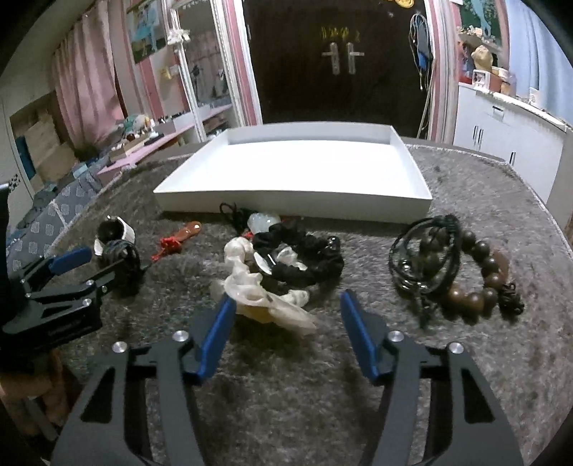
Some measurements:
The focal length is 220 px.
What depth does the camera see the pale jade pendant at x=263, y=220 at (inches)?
8.6 inches from the camera.

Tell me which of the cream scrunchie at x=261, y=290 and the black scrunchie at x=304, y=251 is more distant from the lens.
The black scrunchie, it's more distant.

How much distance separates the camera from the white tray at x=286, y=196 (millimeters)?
Its depth is about 211 millimeters.

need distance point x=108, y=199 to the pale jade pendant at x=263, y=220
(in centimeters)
About 39.8 centimeters.

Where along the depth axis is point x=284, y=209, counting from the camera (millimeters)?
That's 224 millimeters.

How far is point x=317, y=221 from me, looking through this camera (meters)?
Its depth is about 0.219 meters.

